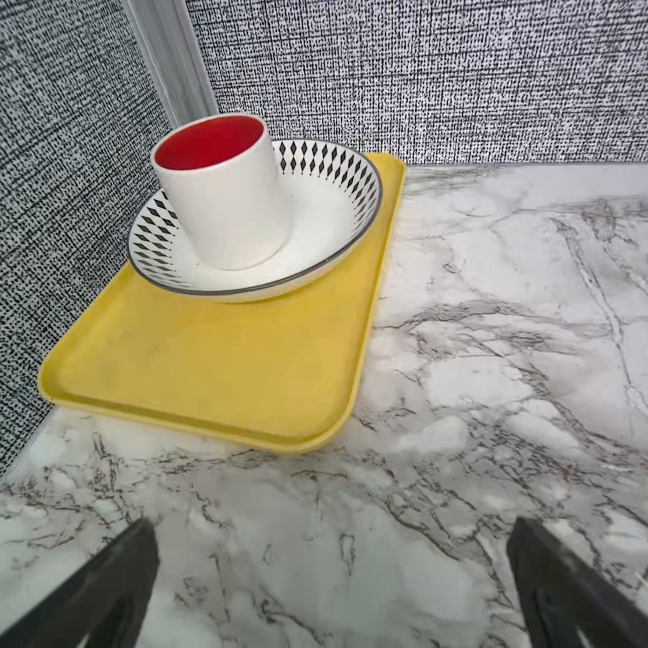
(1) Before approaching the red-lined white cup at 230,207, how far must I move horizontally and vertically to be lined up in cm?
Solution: Approximately 6.5 centimeters left and 4.7 centimeters up.
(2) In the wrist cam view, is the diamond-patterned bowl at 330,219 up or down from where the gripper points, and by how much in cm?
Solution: 2.8 centimeters up relative to the gripper axis.
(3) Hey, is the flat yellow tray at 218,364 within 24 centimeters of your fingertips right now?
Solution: Yes.
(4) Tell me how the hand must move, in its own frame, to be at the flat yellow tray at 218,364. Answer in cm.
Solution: It's 7.1 centimeters left, 3.8 centimeters down and 13.9 centimeters forward in the gripper's frame.
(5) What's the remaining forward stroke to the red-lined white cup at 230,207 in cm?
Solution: It's 18.8 centimeters.
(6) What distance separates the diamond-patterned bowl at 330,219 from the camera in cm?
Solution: I'd estimate 30.6 centimeters.
